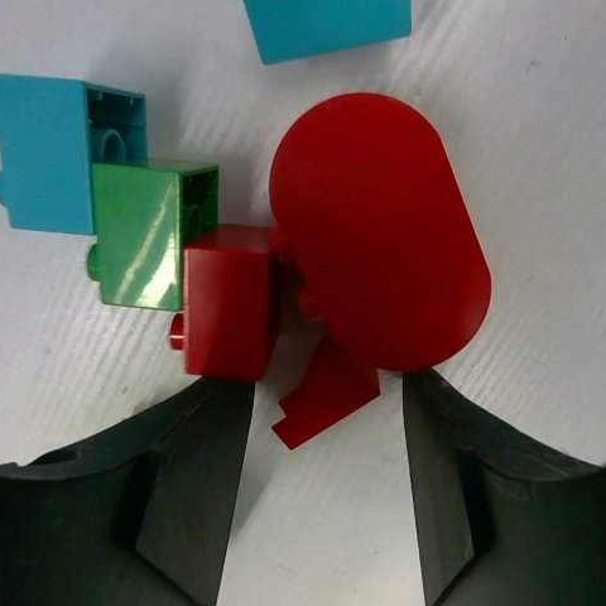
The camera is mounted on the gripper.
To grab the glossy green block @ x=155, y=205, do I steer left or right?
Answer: From what I can see, left.
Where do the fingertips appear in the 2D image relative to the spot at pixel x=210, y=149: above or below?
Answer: The fingertips appear below the spot at pixel x=210, y=149 in the 2D image.
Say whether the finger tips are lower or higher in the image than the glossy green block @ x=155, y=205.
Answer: The finger tips are lower in the image.
